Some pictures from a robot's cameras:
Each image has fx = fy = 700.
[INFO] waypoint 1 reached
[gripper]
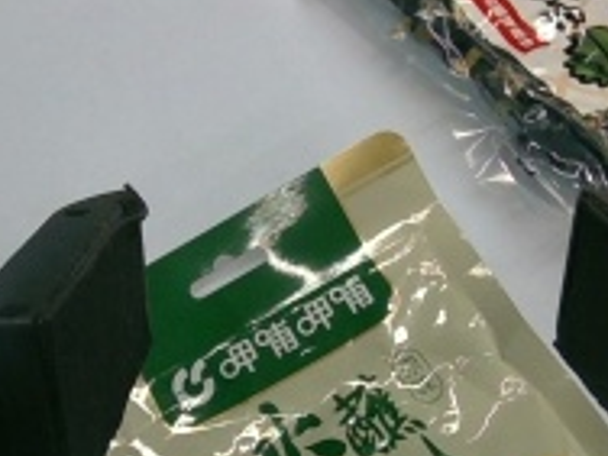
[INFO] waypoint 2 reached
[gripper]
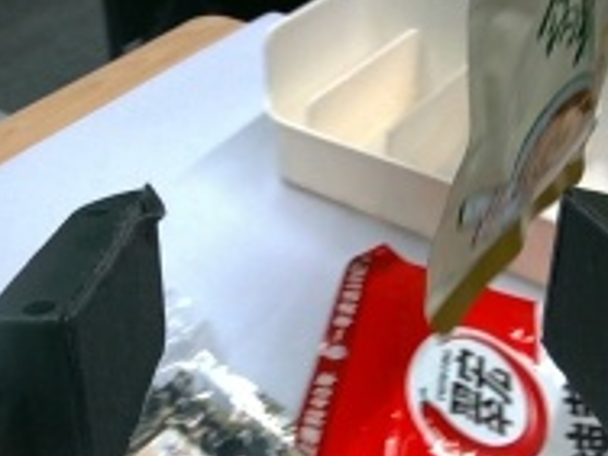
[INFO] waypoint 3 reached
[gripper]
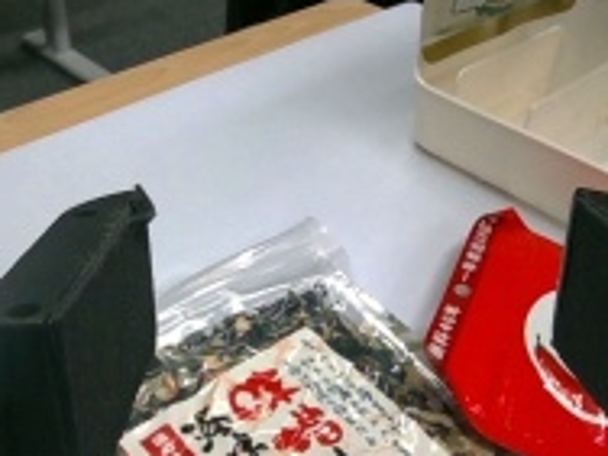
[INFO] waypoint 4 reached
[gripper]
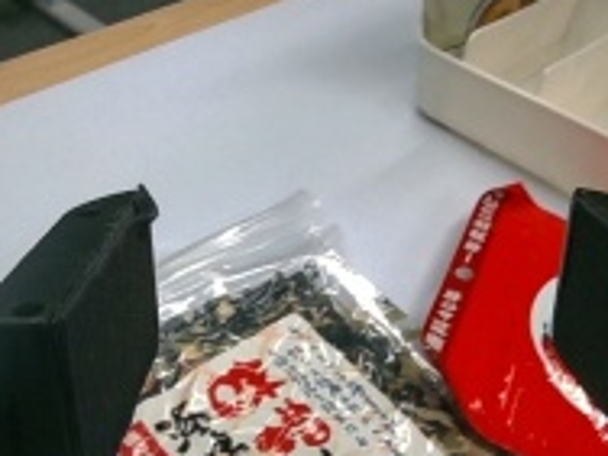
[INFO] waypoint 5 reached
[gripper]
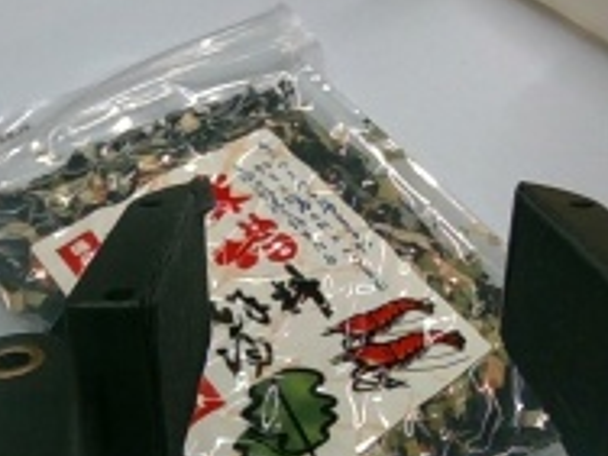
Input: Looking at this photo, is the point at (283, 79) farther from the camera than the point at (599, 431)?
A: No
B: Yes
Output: B
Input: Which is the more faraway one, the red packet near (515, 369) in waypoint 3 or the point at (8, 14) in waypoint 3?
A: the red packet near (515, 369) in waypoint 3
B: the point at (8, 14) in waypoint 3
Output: B
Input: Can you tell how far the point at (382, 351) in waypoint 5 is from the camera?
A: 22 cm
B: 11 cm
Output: A
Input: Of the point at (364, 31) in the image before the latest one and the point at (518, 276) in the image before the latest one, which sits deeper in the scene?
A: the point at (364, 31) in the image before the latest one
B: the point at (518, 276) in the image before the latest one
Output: A
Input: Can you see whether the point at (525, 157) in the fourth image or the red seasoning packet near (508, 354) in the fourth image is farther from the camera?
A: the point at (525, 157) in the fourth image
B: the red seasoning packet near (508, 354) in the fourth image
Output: A
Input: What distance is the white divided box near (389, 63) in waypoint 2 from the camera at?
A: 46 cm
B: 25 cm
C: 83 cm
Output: A
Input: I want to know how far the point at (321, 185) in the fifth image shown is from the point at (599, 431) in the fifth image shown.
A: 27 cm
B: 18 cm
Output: B
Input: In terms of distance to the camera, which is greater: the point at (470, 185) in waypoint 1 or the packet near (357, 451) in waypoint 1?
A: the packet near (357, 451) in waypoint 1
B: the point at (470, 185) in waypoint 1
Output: B
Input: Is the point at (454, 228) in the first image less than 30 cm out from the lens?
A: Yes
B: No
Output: A
